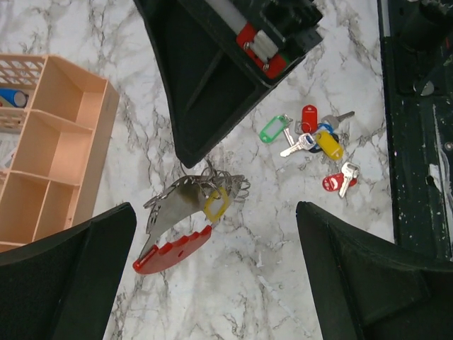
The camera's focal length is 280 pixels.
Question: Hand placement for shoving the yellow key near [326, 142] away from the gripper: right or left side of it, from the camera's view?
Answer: left

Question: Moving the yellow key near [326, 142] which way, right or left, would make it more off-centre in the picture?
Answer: right

